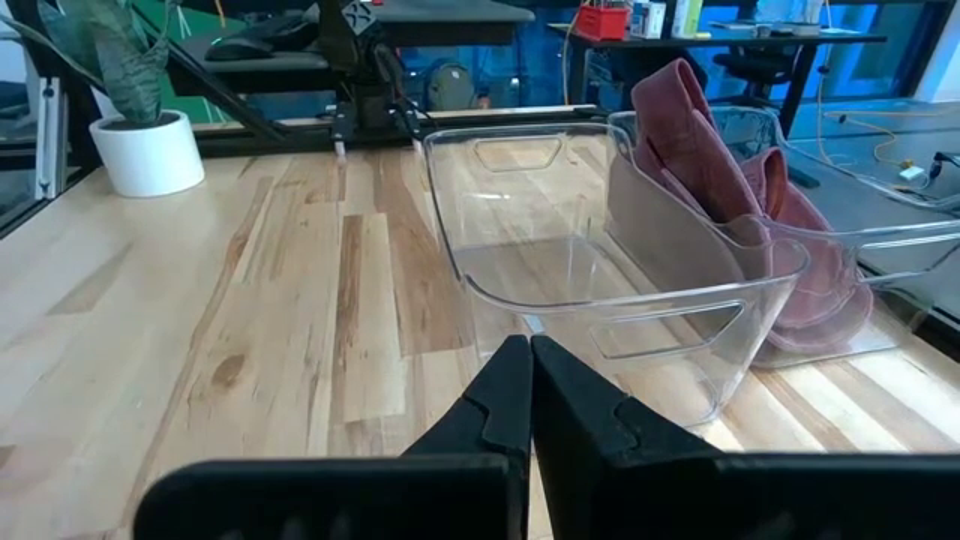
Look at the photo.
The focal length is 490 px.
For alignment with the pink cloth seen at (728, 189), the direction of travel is right.
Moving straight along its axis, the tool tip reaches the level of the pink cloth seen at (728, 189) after 21 centimeters.
